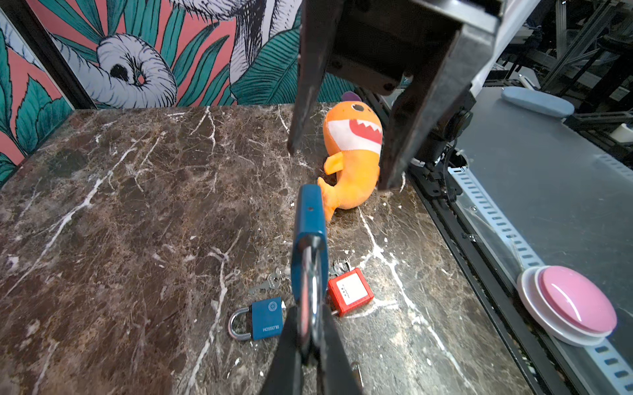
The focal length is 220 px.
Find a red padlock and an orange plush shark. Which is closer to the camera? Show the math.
Red padlock: pixel (348, 287), depth ~ 27.6 cm
Orange plush shark: pixel (352, 129), depth ~ 37.5 cm
Comparison: 27.6 < 37.5
Answer: red padlock
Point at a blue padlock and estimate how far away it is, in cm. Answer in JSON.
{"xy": [267, 321], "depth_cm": 25.2}
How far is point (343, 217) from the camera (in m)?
0.366
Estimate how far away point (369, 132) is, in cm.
37.7
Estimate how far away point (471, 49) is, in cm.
10.1
